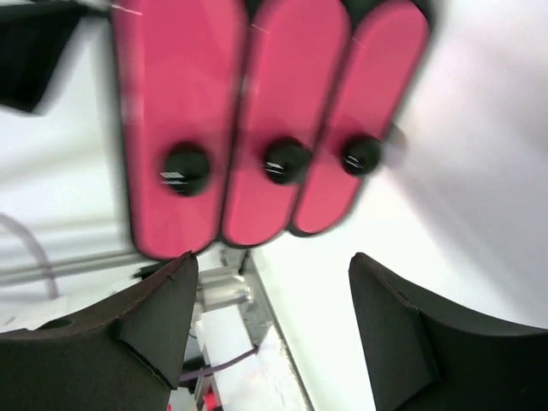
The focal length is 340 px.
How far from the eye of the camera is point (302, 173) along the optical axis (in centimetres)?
20.4

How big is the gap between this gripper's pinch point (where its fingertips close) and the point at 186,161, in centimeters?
6.9

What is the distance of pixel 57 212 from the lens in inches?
29.37

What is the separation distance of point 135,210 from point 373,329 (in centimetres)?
15.2

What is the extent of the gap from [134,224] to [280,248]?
0.251 meters

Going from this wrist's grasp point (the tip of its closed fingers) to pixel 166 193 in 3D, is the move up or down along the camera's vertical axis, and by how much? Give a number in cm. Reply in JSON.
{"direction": "up", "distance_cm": 3.1}

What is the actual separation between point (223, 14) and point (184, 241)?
0.143 metres

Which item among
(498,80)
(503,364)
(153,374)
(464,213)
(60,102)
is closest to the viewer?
(503,364)

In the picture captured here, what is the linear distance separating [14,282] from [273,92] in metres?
0.815

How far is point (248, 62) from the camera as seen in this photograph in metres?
0.166

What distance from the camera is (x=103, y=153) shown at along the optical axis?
0.686 meters

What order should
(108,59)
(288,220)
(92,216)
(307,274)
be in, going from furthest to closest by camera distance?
(92,216) > (307,274) > (288,220) > (108,59)

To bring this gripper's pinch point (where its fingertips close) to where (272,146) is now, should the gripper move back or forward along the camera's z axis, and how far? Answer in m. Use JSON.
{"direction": "forward", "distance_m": 0.051}

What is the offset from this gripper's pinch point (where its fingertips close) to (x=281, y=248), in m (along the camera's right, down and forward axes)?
(0.004, 0.029, 0.290)

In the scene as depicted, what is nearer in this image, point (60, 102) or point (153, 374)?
point (153, 374)

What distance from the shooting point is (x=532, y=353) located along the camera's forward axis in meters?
0.047

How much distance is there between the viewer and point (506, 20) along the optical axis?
0.167 meters

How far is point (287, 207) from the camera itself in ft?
0.818

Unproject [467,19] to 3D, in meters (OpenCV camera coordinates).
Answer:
(0.104, -0.105, 0.184)

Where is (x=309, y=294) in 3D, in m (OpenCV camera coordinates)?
(0.033, 0.097, 0.385)

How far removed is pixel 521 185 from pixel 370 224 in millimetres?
121

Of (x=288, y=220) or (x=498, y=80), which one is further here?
(x=288, y=220)

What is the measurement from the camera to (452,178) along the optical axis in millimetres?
205

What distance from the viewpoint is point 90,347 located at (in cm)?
6.3

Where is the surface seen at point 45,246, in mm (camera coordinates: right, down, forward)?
(-556, 86, 790)

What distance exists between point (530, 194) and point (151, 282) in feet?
0.589
